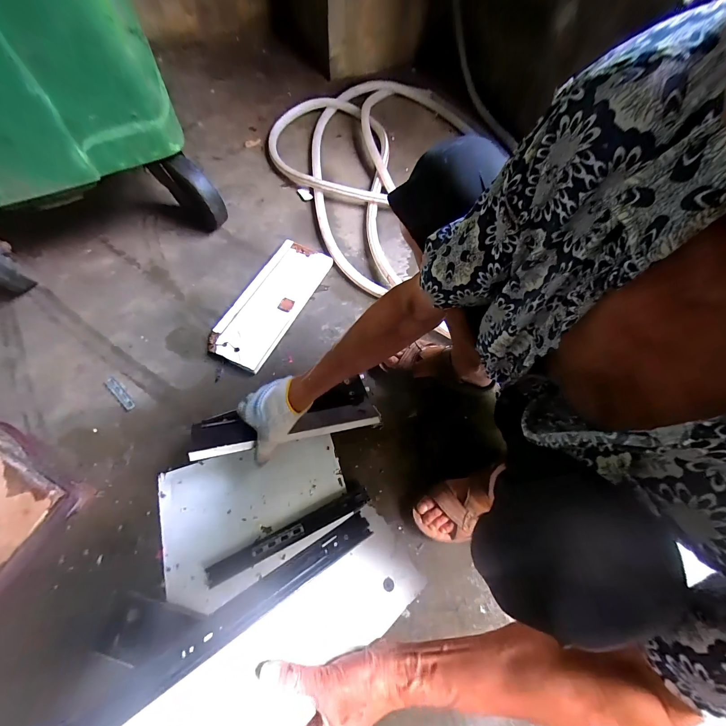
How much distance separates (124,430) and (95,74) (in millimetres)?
680

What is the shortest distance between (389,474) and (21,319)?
37.71 inches

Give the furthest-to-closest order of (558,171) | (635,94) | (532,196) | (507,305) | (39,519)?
(39,519)
(507,305)
(532,196)
(558,171)
(635,94)

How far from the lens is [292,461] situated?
2.226 feet

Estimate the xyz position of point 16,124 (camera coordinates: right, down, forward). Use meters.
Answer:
(-0.635, -0.436, 0.582)

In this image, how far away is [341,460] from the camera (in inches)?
26.94

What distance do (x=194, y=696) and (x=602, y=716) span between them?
36.5cm

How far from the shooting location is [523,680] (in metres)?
0.302

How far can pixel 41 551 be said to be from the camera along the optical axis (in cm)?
58.2

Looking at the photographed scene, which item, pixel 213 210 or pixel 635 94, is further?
pixel 213 210

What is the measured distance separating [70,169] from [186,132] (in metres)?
0.581

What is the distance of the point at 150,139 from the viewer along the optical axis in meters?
0.707

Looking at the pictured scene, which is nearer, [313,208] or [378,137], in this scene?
[313,208]

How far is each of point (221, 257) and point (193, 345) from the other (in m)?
0.271

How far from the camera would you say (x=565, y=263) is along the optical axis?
26.3cm

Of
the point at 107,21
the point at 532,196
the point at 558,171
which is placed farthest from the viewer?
the point at 107,21

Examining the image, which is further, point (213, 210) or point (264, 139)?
point (264, 139)

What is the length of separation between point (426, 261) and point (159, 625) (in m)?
0.718

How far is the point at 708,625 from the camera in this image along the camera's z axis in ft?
0.723

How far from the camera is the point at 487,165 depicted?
38.6 centimetres

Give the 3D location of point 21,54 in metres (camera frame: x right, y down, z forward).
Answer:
(-0.563, -0.509, 0.524)

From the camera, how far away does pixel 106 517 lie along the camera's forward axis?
62.3cm

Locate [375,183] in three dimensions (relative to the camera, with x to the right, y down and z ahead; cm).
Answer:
(3.9, -57.3, 101.4)
